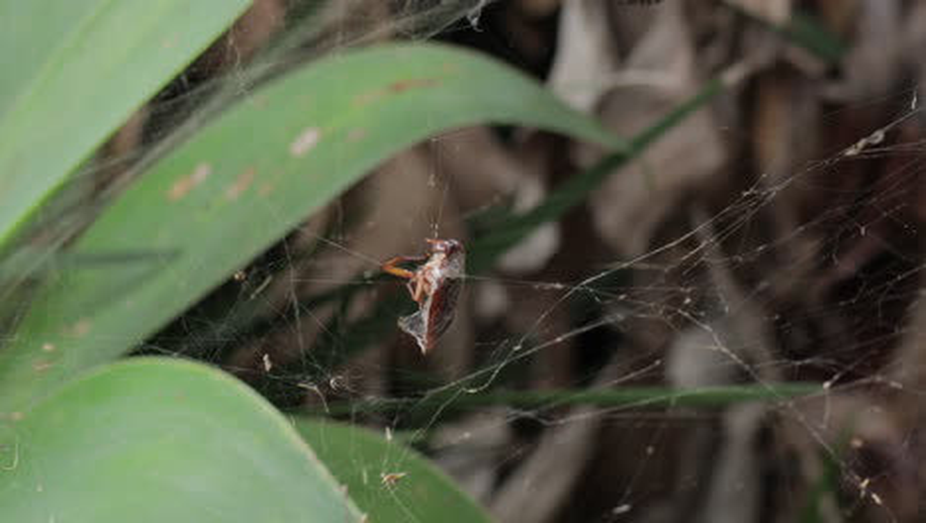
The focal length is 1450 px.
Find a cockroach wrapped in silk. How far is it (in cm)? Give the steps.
Pixel: (432, 290)
Endpoints: (422, 353), (440, 240)
Size in the image = √((440 − 422)² + (353 − 240)²) = 114 px
Actual size ≈ 2.0 cm
Distance from the camera = focal length × actual size ÷ size in the image = 1450 × 2.0 ÷ 114 = 25.4 cm
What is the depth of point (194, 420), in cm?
21.1
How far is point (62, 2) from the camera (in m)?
0.26
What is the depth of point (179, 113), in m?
0.32
